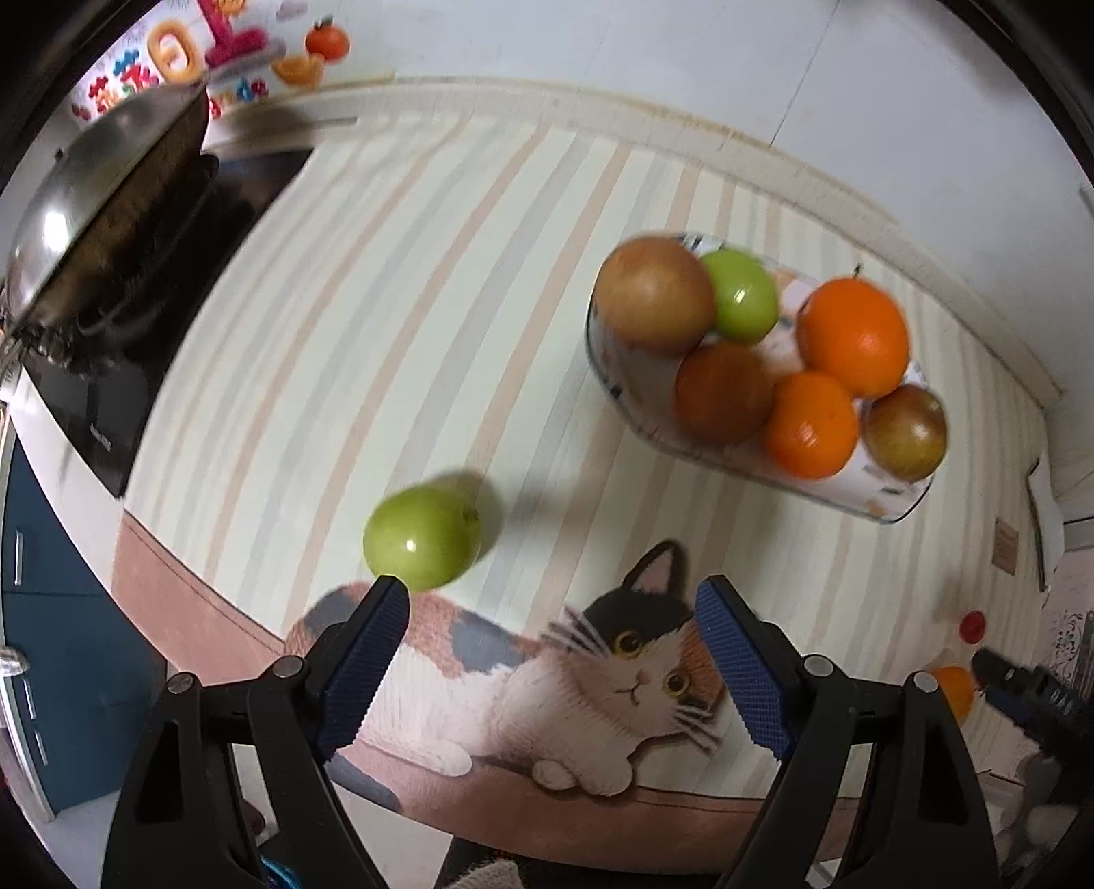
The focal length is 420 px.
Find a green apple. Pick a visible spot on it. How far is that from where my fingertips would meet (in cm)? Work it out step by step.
Where the fingertips would meet: at (548, 573), depth ≈ 13.1 cm
Green apple: at (423, 532), depth ≈ 17.8 cm
Ahead = object depth − fingertip depth = 17.8 − 13.1 = 4.7 cm
Right of the fingertips ≈ -5.5 cm
Down from the fingertips ≈ -0.5 cm
Straight-line distance = √(ahead² + right² + down²) = √(4.7² + (-5.5)² + (-0.5)²) = 7.3 cm
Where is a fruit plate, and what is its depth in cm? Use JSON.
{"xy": [636, 377], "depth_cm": 23.2}
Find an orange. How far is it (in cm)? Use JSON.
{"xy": [811, 433], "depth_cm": 18.6}
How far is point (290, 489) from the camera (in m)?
0.229
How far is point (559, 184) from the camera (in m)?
0.280
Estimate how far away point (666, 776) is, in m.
0.195
